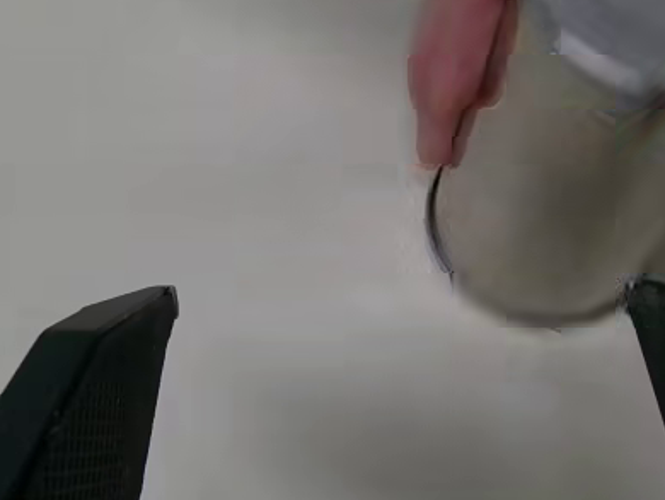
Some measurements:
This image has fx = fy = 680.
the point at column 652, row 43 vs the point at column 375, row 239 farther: point at column 375, row 239
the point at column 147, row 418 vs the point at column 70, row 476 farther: point at column 147, row 418
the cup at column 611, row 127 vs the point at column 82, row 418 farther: cup at column 611, row 127
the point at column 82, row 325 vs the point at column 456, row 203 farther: point at column 456, row 203
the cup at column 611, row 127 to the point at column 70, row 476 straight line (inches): 4
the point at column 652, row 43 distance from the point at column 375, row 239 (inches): 4
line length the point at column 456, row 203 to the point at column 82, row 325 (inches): 4
